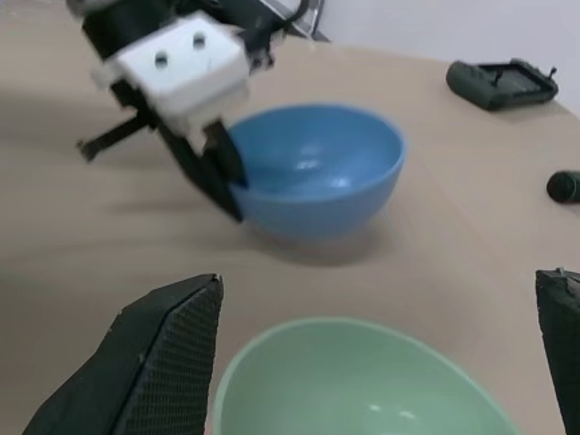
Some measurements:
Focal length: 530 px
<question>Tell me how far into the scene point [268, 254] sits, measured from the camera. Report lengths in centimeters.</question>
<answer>35.9 cm.</answer>
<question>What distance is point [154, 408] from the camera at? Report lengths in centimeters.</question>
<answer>6.8 cm.</answer>
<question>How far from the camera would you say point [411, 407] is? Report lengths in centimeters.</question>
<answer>25.0 cm.</answer>
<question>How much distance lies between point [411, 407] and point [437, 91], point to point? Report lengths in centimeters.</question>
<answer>55.3 cm.</answer>
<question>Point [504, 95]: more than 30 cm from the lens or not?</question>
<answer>Yes.</answer>
